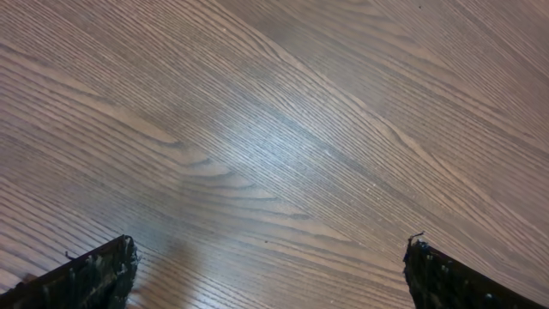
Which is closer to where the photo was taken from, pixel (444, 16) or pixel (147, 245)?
Pixel (147, 245).

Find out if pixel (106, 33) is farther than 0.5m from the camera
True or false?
False.

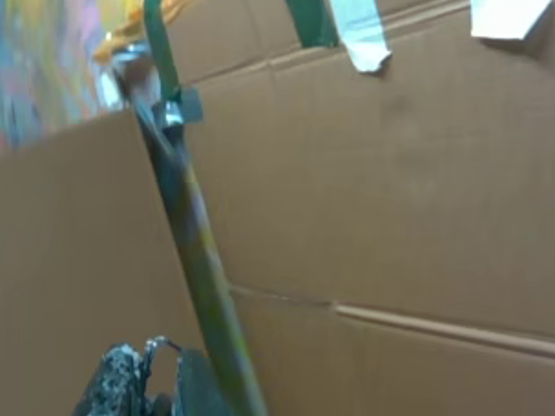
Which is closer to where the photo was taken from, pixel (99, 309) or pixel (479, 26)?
Pixel (479, 26).

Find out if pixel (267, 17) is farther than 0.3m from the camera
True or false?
True.

